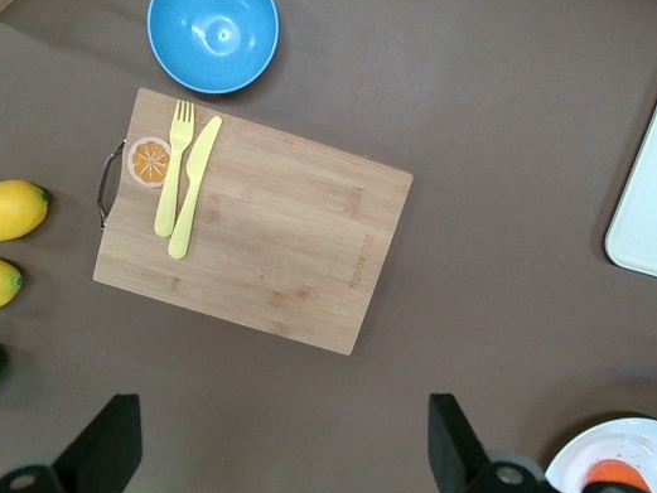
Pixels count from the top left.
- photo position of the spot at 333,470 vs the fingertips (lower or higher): lower
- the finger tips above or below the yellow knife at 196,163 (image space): below
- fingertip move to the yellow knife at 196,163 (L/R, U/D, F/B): 13 cm to the left, 9 cm up and 41 cm forward
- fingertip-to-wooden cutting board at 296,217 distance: 42 cm
